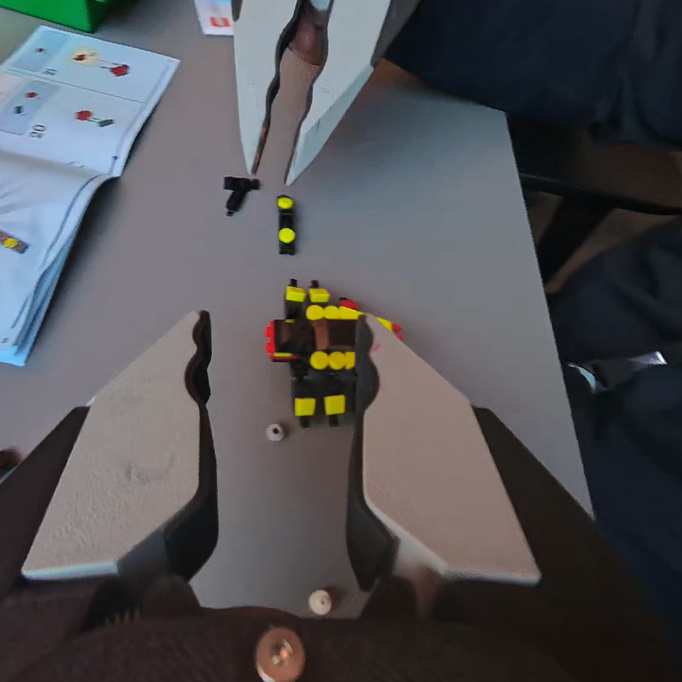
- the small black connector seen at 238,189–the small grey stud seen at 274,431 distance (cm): 15.1
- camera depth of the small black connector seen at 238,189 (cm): 25.8
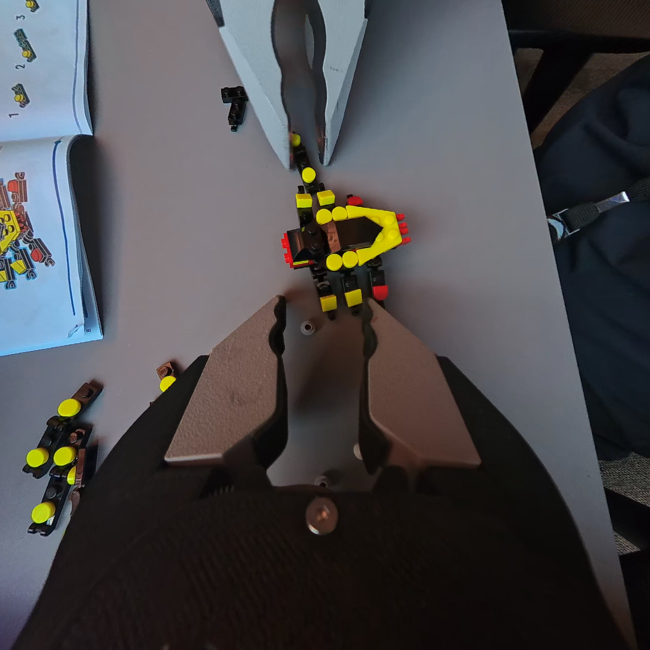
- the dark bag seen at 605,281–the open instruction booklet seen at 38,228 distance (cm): 34.8
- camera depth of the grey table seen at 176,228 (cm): 15.9
